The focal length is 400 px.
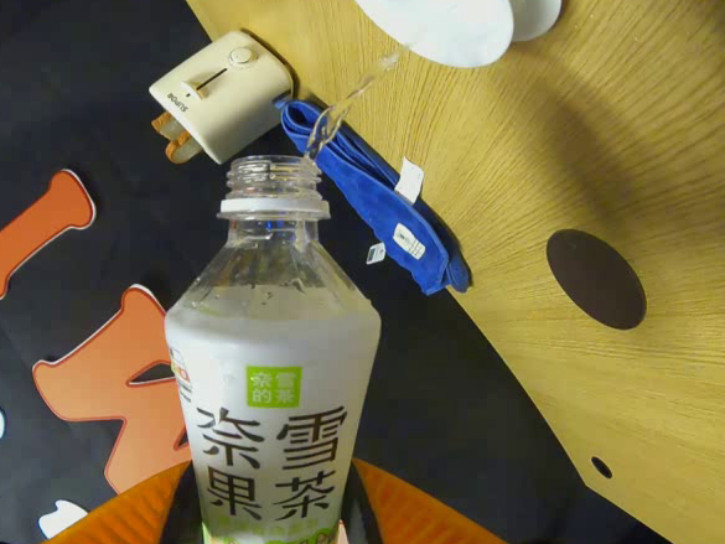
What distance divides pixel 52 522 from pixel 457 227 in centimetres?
92.8

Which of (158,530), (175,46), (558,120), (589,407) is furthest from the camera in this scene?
(175,46)

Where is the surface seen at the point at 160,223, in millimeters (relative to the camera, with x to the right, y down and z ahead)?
(-314, -92, 562)

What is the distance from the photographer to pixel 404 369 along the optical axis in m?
0.560

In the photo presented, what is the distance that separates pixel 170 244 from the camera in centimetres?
55.6

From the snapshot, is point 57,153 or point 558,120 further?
point 57,153

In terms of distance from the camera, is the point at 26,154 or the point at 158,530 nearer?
the point at 158,530

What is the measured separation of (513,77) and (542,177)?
0.268 feet

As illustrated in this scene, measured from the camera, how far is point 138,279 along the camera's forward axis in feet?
1.749

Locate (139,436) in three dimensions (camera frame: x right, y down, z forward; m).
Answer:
(-0.328, 0.287, 0.482)

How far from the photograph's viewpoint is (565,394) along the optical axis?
45.5cm

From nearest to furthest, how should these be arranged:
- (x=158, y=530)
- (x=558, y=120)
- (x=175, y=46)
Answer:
(x=158, y=530), (x=558, y=120), (x=175, y=46)

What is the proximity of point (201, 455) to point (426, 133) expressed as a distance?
0.322 m

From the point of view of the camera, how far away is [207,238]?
56.7 cm

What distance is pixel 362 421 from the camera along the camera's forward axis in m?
0.534

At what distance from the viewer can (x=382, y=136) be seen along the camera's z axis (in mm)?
403

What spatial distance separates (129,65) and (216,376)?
665 mm

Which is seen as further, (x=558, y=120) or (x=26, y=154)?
(x=26, y=154)

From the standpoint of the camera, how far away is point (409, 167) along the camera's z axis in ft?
1.324

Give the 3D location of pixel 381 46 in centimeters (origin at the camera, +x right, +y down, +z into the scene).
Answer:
(2.5, -19.4, 25.9)

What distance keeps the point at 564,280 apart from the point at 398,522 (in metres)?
0.276

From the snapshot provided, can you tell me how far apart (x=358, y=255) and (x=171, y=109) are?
34.5 centimetres

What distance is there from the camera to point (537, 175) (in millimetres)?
246
